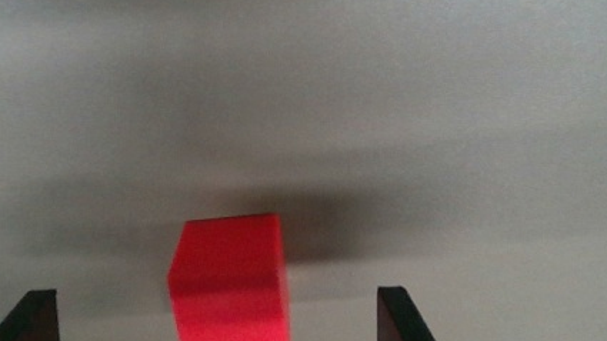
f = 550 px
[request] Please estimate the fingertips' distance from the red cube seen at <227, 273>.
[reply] Approximately 0.5 inches.
